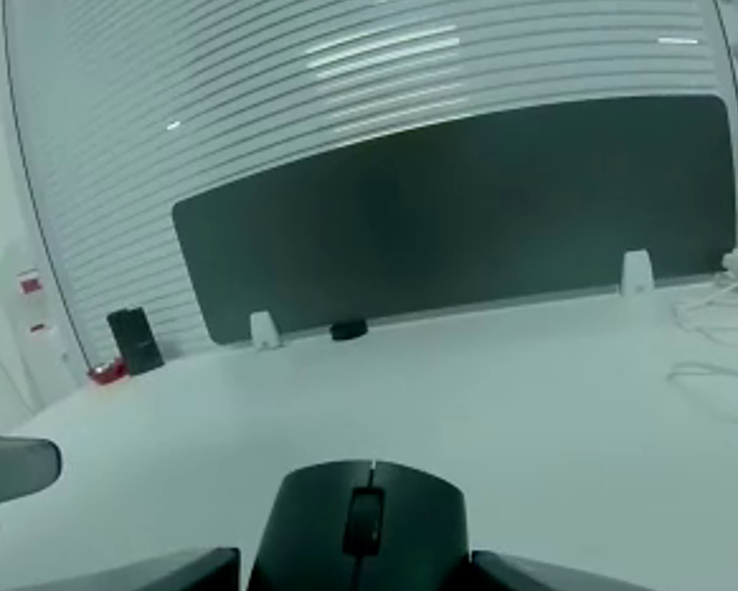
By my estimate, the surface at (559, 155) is 44.1 cm from the camera.
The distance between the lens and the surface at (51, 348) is 147.1 cm.
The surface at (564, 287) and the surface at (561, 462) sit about 33.7 cm from each other.
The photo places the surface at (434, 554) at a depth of 8.6 cm.
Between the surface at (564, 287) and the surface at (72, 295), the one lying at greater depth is the surface at (72, 295).
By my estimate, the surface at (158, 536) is 19.1 cm from the camera.
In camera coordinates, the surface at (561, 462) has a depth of 18.7 cm.
